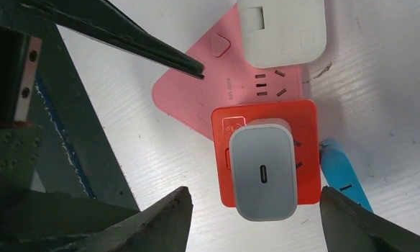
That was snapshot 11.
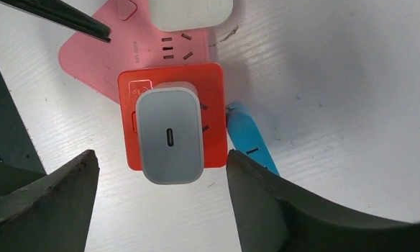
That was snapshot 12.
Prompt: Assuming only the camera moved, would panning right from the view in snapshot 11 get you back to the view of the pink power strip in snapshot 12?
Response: yes

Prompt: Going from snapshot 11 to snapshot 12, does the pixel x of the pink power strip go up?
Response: no

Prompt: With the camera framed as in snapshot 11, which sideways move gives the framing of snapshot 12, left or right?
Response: right

